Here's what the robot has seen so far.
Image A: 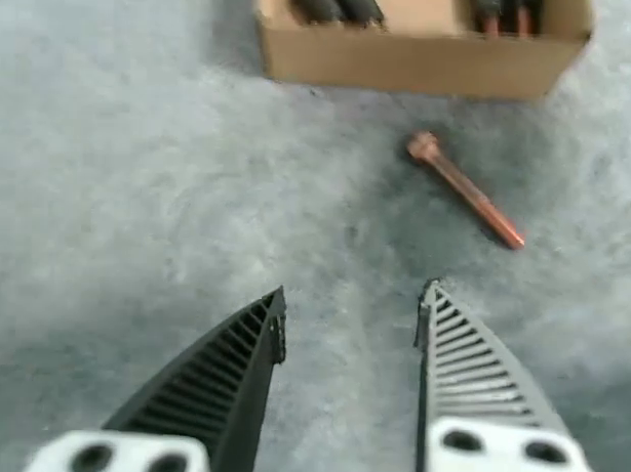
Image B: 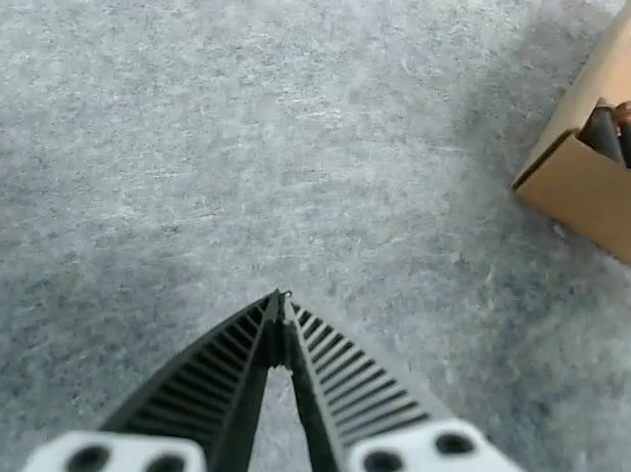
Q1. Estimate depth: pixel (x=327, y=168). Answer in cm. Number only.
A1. 22.7

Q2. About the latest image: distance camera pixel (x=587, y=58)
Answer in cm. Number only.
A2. 26.9

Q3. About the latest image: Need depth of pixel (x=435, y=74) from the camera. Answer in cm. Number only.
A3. 25.9

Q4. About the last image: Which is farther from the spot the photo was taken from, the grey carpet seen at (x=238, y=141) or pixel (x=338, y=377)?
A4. grey carpet seen at (x=238, y=141)

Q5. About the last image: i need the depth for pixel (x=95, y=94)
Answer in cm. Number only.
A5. 23.4

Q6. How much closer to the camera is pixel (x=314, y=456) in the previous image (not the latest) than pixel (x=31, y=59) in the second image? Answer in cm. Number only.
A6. 3.4

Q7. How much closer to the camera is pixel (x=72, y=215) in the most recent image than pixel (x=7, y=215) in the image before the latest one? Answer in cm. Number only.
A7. 3.7

